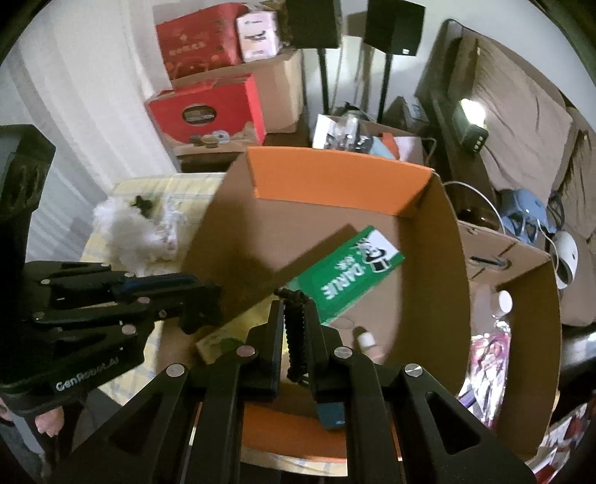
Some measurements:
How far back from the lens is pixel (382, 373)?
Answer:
About 7.0 cm
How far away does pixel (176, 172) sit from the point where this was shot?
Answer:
About 61.2 cm
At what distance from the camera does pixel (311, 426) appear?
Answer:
About 17.1 cm
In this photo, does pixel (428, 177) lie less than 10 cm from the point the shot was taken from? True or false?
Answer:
False
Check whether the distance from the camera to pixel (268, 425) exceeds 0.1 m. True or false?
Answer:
True
